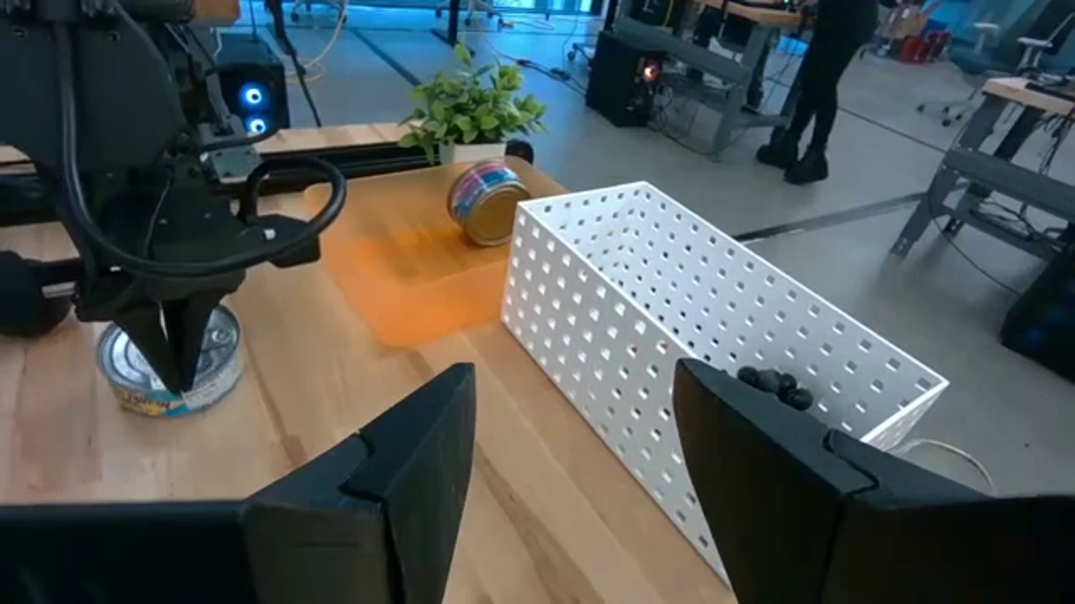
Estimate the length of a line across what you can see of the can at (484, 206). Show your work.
Real size ~ 7.6 cm
Endpoints: (464, 227), (516, 175)
Size in the image = sqrt((516 - 464)**2 + (227 - 175)**2) = 74 px
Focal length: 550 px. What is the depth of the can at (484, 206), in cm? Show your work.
Depth = focal length * real size / size in the image = 550 * 7.6 / 74 = 56.5 cm
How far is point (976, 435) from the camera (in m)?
1.698
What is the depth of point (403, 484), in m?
0.064
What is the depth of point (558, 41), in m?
4.825
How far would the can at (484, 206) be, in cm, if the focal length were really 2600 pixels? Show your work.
Depth = focal length * real size / size in the image = 2600 * 7.6 / 74 = 267.0 cm
